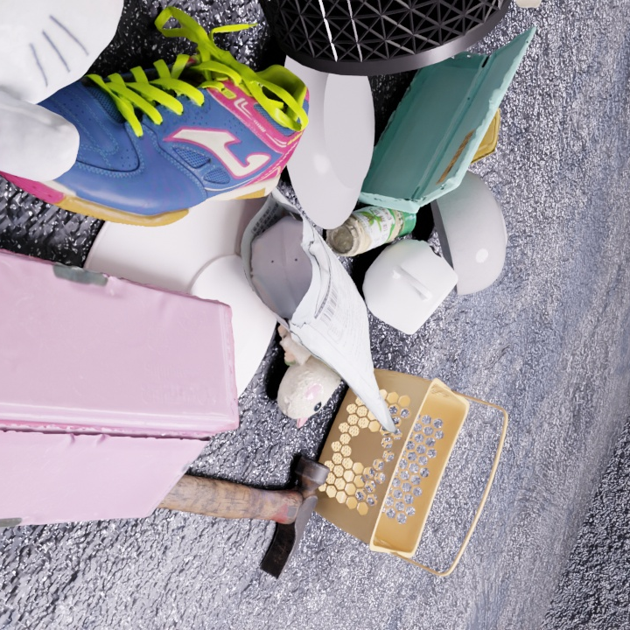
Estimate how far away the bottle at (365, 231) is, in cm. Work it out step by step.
Edge pixels: (330, 247), (415, 213)
True span: about 8.7 cm
Apparent span = sqrt((415 - 330)^2 + (247 - 213)^2) = 92 px
Focal length: about 800 px
Depth = focal length * true span / apparent span = 800 * 8.7 / 92 = 75.7 cm
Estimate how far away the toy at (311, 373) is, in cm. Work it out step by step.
Edge pixels: (277, 328), (340, 384)
True span: about 7.8 cm
Apparent span = sqrt((340 - 277)^2 + (384 - 328)^2) = 84 px
Depth = focal length * true span / apparent span = 800 * 7.8 / 84 = 74.3 cm
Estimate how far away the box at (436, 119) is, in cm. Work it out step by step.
Edge pixels: (359, 200), (534, 28)
True span: about 22.6 cm
Apparent span = sqrt((534 - 359)^2 + (200 - 28)^2) = 245 px
Depth = focal length * true span / apparent span = 800 * 22.6 / 245 = 73.8 cm
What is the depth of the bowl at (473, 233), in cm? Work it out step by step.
Edge pixels: (457, 186), (490, 285)
True span: about 11.1 cm
Apparent span = sqrt((490 - 457)^2 + (285 - 186)^2) = 104 px
Depth = focal length * true span / apparent span = 800 * 11.1 / 104 = 85.4 cm
